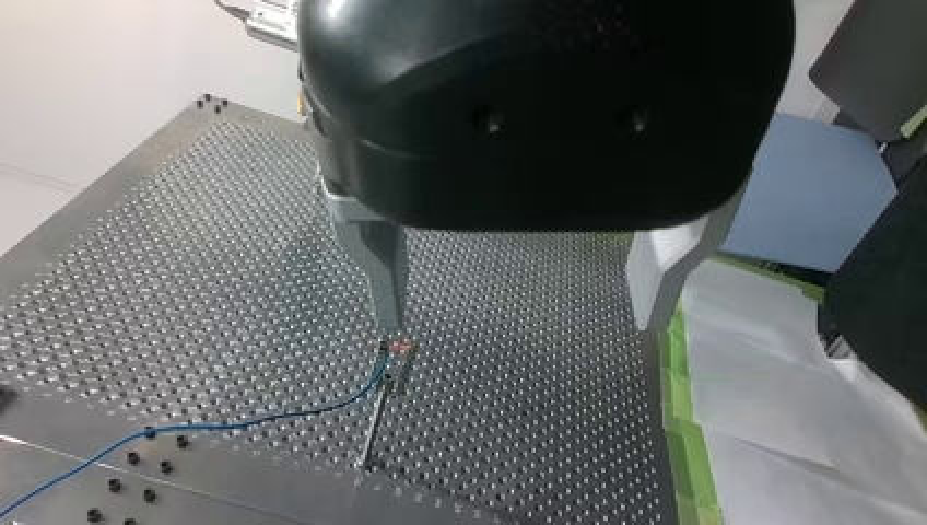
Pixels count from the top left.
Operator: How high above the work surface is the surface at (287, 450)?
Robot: Its height is 0.0 in.
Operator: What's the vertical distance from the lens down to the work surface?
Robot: The camera is at 21.8 in.
